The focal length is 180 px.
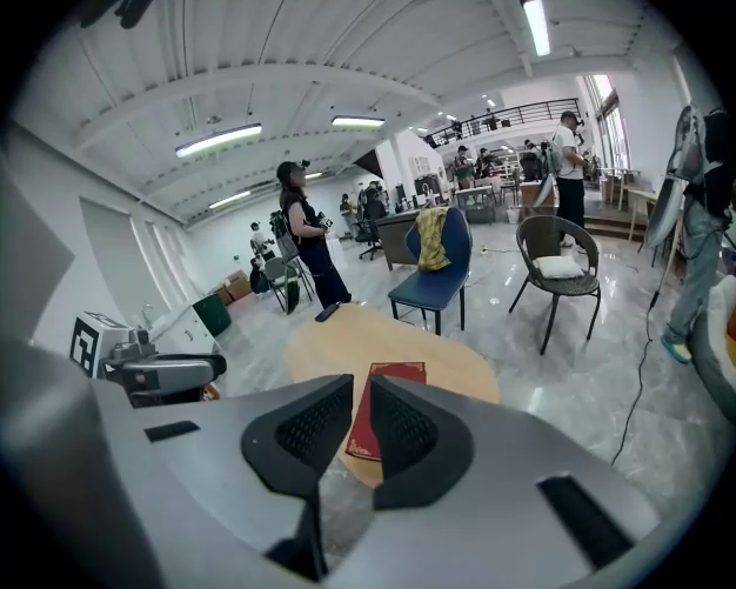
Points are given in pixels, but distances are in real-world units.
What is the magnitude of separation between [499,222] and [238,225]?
6654 millimetres

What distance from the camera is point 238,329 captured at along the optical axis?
7.904 ft

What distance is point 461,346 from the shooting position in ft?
1.83

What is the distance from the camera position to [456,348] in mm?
559

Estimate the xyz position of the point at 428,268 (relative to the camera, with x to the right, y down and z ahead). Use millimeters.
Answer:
(399, -170, 1127)

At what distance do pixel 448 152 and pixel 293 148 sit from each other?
4.02 metres

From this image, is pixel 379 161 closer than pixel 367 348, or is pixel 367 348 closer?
pixel 367 348

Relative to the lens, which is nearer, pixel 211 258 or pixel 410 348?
pixel 410 348

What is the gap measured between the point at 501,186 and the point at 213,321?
6.21 m

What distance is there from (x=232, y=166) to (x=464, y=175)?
5280 millimetres

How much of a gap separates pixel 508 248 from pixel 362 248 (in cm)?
299.9

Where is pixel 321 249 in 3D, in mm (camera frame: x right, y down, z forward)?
(-380, -365, 1395)

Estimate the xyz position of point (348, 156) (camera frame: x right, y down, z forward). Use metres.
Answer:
(-0.621, -4.407, 4.790)

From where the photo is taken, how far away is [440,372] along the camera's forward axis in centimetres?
50.7

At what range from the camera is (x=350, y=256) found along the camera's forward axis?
4.03m

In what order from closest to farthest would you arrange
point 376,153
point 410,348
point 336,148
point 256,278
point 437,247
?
point 410,348
point 437,247
point 256,278
point 336,148
point 376,153

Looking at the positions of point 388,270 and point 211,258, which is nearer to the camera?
point 388,270

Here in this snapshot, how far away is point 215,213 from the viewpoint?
12.297 feet

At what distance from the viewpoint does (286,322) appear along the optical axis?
2.14 m

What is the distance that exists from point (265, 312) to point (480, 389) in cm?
305.4

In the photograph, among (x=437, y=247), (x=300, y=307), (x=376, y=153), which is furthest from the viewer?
(x=376, y=153)

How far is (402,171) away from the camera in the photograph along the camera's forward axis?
13.586 feet

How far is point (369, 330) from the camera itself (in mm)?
796
